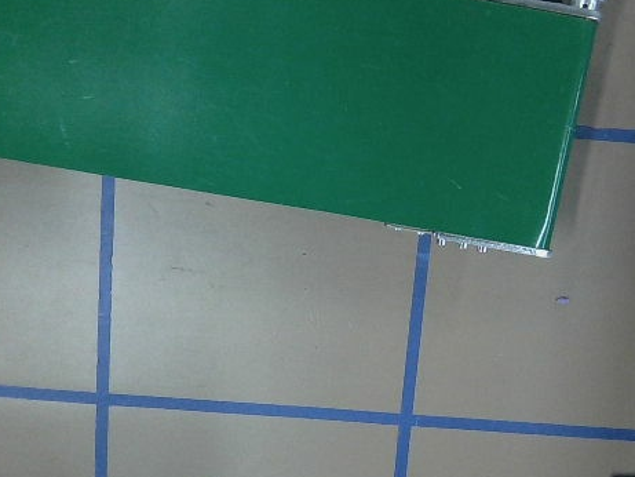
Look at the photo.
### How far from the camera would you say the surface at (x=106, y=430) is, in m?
0.529 m

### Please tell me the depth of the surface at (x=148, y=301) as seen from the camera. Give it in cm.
51.1 cm

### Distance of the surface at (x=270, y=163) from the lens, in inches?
16.5 in

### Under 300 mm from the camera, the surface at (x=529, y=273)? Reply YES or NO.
NO

